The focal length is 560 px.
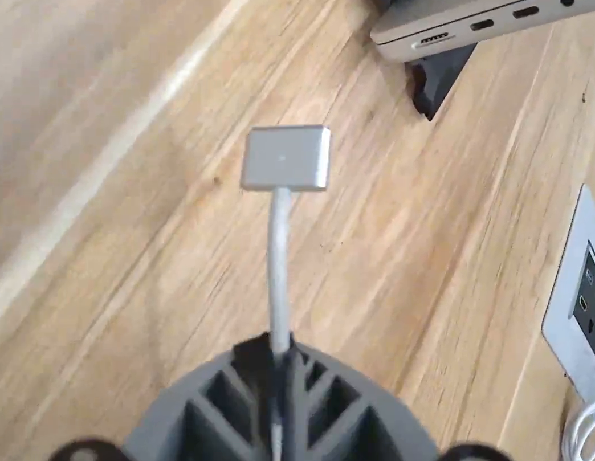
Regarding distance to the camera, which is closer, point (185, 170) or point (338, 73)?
point (185, 170)

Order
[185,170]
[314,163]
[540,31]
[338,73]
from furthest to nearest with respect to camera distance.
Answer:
[540,31]
[338,73]
[185,170]
[314,163]

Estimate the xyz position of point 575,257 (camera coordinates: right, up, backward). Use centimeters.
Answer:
(19.0, -2.0, -37.2)

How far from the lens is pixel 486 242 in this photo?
0.949 feet

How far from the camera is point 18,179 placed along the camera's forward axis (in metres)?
0.13

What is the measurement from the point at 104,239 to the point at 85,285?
13 millimetres

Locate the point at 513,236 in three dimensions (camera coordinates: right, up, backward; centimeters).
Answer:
(12.2, -0.4, -31.0)

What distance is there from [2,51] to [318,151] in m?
0.08

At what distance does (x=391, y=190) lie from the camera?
23.4cm

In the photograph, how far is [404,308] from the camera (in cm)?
24.2

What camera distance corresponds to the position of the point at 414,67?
243mm

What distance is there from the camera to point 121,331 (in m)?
0.15

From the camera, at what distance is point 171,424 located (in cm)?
9.0

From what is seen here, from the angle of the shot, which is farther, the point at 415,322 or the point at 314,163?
the point at 415,322

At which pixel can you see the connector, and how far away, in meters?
[286,159], 0.112 meters

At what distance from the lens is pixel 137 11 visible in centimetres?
15.3

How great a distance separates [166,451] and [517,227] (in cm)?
27.3

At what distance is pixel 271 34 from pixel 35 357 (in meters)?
0.13
